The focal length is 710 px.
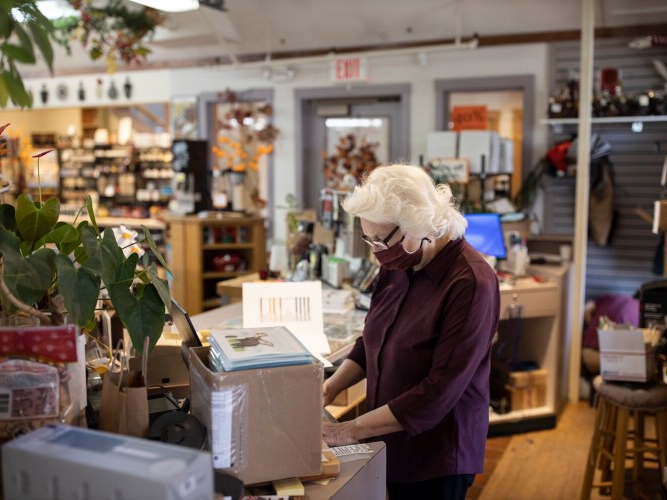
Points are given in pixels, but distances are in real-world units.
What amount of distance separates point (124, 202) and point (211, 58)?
160 inches

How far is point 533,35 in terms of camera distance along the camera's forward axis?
6918 millimetres

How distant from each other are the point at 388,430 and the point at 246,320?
1027 mm

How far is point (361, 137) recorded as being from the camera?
26.8 feet

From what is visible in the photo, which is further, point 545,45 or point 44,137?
point 44,137

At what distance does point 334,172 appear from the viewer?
821cm

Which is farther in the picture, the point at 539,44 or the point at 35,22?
the point at 539,44

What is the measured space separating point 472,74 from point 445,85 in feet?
0.98

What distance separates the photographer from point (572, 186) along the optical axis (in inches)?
265

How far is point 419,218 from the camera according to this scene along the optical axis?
6.92ft

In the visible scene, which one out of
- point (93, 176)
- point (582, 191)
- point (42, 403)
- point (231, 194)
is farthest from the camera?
point (93, 176)

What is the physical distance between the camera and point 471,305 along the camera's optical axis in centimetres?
204

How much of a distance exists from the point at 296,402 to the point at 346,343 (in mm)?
1684

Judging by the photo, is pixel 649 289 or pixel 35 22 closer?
pixel 35 22

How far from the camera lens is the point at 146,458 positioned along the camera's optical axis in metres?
1.13

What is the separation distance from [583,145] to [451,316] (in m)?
3.83

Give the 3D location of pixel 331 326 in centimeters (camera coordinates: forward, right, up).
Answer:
(350, -1, -38)

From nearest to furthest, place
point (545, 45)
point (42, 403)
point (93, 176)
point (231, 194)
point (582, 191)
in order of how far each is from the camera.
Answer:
point (42, 403) < point (582, 191) < point (545, 45) < point (231, 194) < point (93, 176)

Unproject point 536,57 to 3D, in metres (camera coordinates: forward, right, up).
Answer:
(6.93, 1.99, 1.89)

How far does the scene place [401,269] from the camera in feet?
7.32

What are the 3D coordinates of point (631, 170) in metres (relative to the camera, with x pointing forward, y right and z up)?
(6.42, 2.72, 0.73)

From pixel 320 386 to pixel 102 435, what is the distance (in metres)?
0.46

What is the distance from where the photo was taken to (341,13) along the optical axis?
292 inches
